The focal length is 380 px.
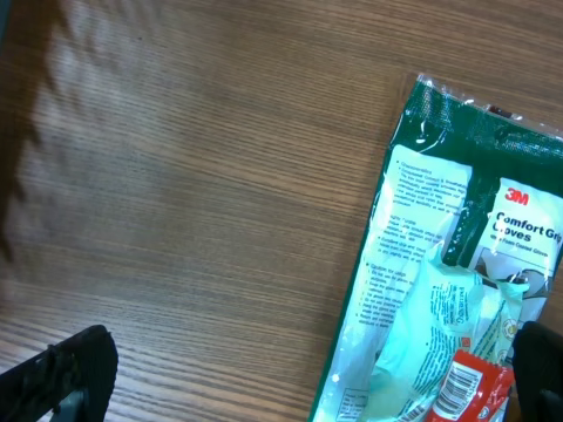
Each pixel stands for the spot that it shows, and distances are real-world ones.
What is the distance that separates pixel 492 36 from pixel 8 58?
1.022 ft

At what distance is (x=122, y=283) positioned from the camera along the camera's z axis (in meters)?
0.253

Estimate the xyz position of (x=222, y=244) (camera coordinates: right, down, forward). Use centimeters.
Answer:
(-3.7, 2.2, 25.1)

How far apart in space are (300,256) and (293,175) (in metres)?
0.053

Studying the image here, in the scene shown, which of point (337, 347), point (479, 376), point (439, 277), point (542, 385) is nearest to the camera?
point (542, 385)

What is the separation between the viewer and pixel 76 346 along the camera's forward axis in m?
0.083

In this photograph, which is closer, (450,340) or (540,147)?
(450,340)

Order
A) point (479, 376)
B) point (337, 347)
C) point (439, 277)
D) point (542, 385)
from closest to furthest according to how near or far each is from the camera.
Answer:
point (542, 385), point (479, 376), point (439, 277), point (337, 347)

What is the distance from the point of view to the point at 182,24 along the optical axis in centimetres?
24.8

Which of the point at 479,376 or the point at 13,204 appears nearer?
the point at 479,376

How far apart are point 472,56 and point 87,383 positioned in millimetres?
271

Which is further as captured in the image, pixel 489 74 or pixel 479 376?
pixel 489 74

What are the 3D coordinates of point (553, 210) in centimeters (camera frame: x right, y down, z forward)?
(17.6, 0.0, 23.1)

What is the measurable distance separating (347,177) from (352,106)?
4.7 cm

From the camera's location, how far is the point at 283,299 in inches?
9.86

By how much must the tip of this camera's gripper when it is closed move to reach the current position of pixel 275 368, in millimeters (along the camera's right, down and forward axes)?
(-11, 70, 157)

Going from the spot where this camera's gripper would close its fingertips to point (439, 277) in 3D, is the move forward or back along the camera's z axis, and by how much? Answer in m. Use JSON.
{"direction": "forward", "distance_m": 0.109}

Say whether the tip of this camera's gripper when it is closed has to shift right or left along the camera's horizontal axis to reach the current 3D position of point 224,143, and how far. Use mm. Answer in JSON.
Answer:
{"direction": "left", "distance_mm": 43}

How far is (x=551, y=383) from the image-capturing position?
7.3cm

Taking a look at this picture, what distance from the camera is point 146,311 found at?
25.3 cm

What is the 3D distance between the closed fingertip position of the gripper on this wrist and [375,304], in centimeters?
14.9

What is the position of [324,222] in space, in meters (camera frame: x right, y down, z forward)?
(0.028, 0.007, 0.248)

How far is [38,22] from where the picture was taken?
25.1cm

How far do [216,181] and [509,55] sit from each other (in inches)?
8.39

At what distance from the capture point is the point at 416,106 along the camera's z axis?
0.769 ft

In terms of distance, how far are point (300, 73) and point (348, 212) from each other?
3.77 inches

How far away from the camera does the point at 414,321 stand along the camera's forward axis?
212mm
